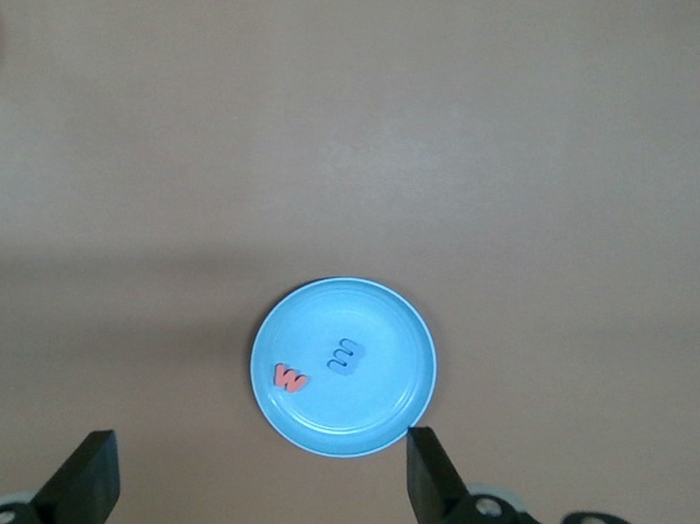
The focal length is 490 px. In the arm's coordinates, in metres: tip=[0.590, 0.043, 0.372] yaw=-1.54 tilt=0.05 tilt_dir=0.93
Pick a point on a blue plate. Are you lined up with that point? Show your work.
Blue plate: at (395, 331)
Spot straight below the gripper: (295, 282)
Offset right in the picture ≈ 0.107 m
Offset up in the picture ≈ -0.055 m
Picture right, in the arm's axes = (cos(yaw), sin(yaw)) = (cos(-1.54), sin(-1.54)) = (0.031, -1.000)
Picture up, in the arm's axes = (-sin(yaw), cos(yaw)) = (1.000, 0.031)
Move = offset right * picture right + offset up * picture up = 0.107 * (0.031, -1.000) + (-0.055) * (1.000, 0.031) = (-0.052, -0.109) m
Goal = tip + move = (0.590, 0.043) + (-0.052, -0.109) = (0.538, -0.066) m
Distance to move = sqrt((-0.052)^2 + (-0.109)^2) = 0.121 m
Lined up (within 0.02 m)? 0.121 >= 0.02, so no
